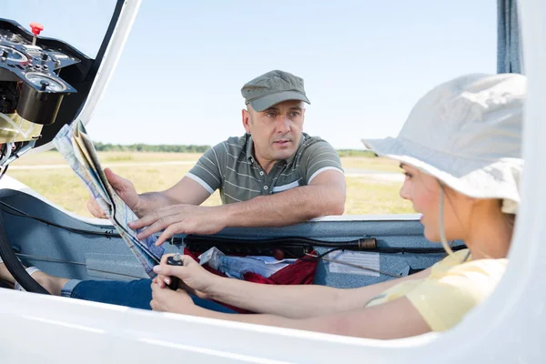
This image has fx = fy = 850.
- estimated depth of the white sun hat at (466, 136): 161.3 cm
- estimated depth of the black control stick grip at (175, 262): 205.3 cm
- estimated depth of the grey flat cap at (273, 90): 280.1 cm
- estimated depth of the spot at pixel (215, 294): 209.9 cm
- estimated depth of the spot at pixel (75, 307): 175.3 cm
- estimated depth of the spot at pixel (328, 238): 244.2 cm
